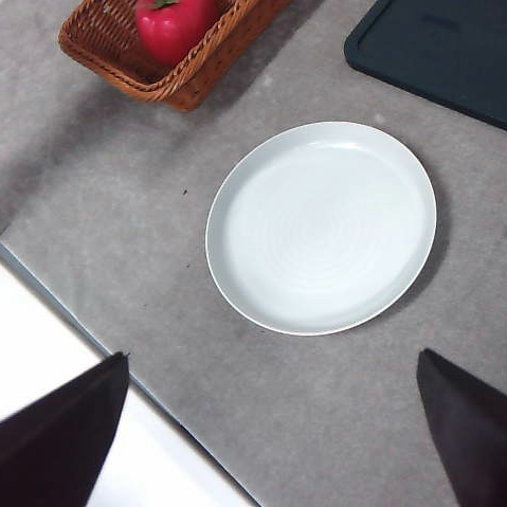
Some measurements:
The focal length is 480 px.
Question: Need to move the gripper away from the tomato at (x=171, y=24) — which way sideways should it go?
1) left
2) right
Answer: 2) right

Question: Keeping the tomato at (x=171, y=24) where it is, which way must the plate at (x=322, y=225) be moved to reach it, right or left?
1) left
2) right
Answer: 1) left

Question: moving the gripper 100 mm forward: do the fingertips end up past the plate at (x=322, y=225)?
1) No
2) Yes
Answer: 1) No

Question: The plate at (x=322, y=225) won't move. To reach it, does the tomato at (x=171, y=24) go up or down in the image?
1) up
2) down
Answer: 2) down

